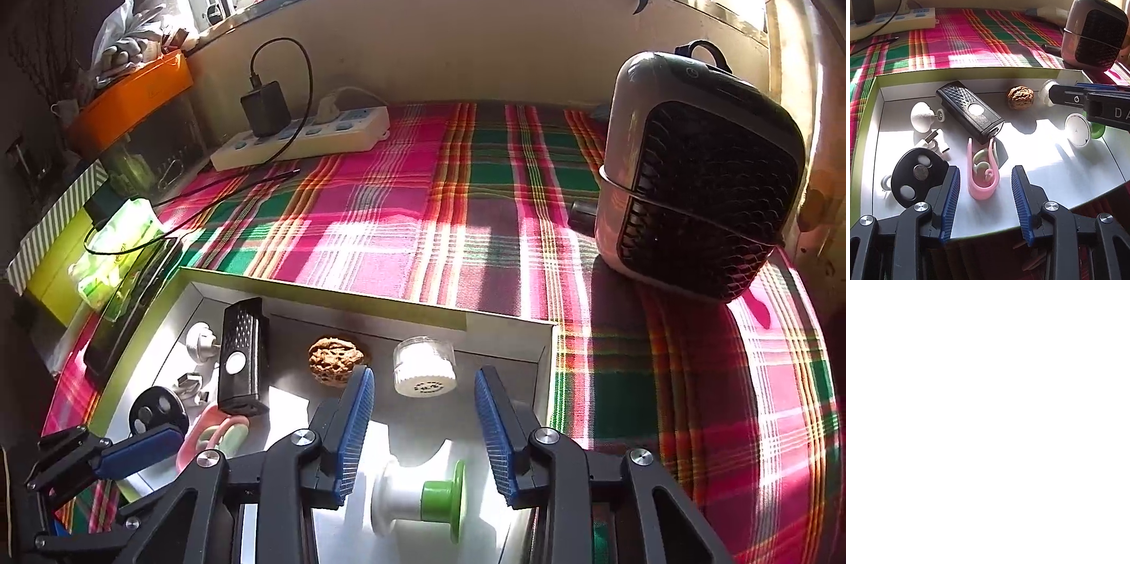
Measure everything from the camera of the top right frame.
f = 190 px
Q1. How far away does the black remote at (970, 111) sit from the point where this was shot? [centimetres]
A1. 15.7

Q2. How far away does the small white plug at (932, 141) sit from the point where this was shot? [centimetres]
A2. 15.1

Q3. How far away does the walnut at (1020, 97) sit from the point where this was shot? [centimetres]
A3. 17.9

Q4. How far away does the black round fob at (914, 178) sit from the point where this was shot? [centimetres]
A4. 11.2

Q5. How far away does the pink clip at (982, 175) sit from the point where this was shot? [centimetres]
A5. 13.2

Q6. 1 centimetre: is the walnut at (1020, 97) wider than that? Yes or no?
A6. Yes

